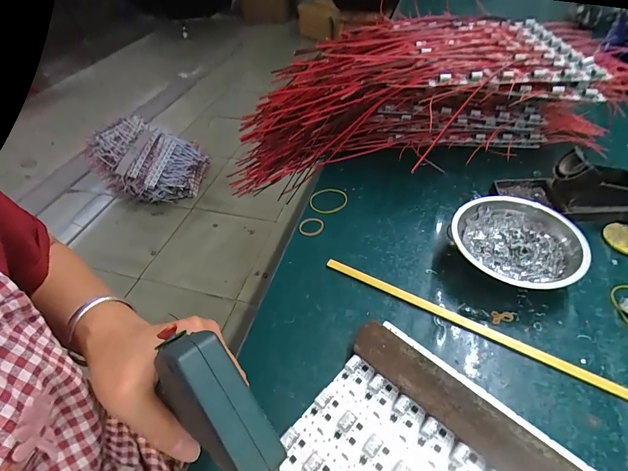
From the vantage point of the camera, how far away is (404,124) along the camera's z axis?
0.533 m

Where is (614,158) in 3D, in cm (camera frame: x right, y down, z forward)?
(45.5, -11.7, 53.5)

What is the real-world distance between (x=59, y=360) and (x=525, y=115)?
589mm

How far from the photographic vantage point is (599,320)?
1.117 feet

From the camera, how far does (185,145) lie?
172.8 centimetres

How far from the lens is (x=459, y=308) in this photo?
1.161 ft

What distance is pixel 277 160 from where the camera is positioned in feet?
1.958

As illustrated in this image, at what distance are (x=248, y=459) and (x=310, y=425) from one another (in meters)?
0.123

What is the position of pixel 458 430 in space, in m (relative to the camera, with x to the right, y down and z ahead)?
(0.110, 0.148, 0.269)

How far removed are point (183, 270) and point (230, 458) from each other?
4.562ft

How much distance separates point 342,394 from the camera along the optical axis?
0.303 m

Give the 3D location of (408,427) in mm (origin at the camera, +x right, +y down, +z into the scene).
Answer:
(76, 154, 283)

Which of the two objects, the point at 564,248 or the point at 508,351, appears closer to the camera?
the point at 508,351

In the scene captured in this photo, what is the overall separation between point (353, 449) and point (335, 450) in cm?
1.4

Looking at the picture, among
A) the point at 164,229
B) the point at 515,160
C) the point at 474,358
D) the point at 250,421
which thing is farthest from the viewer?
the point at 164,229

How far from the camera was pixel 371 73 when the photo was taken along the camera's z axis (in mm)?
478

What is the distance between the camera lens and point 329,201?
486mm

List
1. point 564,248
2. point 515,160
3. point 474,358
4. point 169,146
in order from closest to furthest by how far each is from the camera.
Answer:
point 474,358 < point 564,248 < point 515,160 < point 169,146

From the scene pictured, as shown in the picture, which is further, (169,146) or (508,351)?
(169,146)

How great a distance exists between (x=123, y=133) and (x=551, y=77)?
174.7 centimetres

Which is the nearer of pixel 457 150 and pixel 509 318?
pixel 509 318

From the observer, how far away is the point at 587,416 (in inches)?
11.15

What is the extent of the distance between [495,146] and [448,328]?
1.097ft
